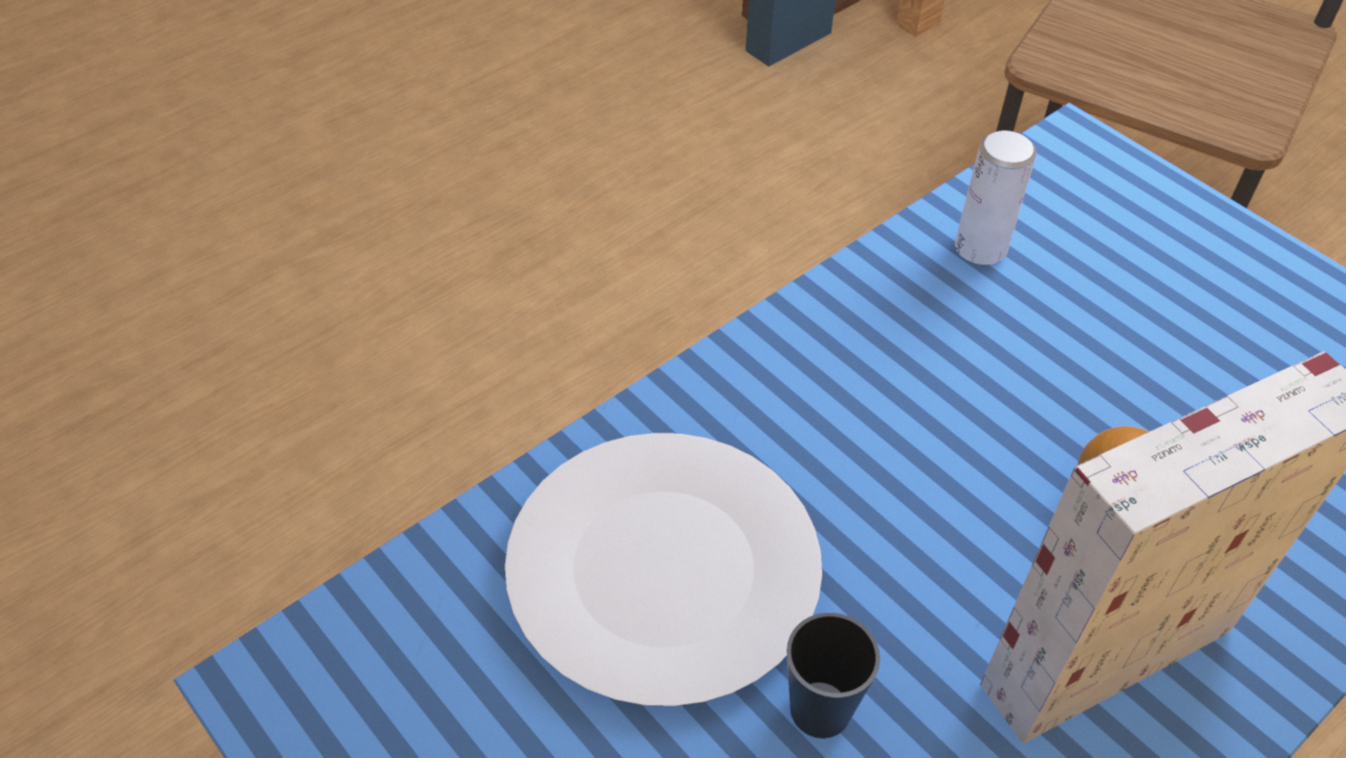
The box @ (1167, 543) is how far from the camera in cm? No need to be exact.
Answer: 76
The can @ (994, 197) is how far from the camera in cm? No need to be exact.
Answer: 119
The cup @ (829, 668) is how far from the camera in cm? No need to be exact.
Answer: 95
